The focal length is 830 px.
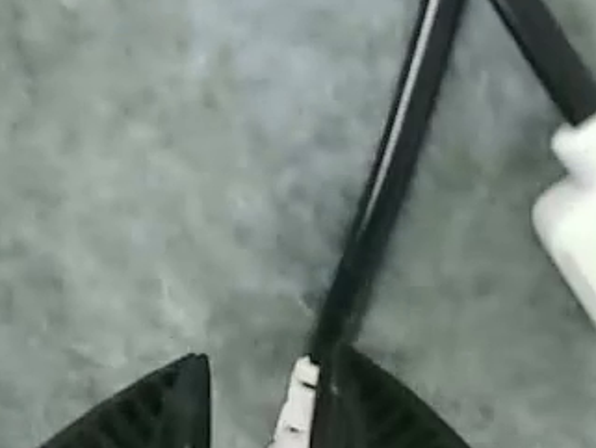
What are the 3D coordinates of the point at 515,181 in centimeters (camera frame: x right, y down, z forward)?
(2.7, -0.5, 10.7)

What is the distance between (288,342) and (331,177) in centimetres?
2.4

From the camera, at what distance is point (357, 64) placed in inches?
4.03

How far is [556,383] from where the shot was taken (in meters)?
0.116

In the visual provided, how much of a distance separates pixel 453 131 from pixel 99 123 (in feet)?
0.146

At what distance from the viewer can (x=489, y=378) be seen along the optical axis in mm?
116

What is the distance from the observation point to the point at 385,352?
0.378 feet

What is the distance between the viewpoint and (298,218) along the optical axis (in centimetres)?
10.9

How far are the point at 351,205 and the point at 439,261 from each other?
14mm

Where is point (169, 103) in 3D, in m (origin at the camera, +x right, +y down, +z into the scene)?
(-0.016, -0.015, 0.105)

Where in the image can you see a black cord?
[411, 119]

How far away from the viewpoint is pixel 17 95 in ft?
0.344

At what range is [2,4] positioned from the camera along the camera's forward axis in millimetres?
101

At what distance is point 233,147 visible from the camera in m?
0.106
